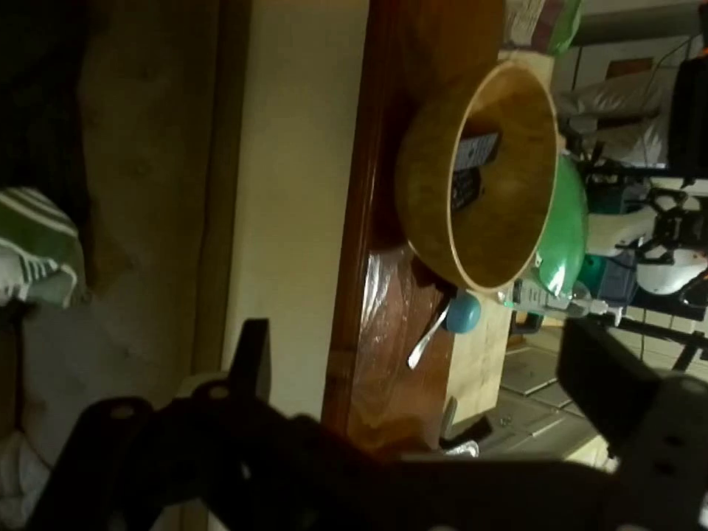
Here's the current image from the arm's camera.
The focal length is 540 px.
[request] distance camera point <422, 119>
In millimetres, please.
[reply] about 604 mm
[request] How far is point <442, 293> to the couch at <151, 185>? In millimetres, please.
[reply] about 503 mm
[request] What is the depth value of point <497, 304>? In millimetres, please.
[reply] about 1361 mm
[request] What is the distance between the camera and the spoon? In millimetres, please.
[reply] about 837 mm
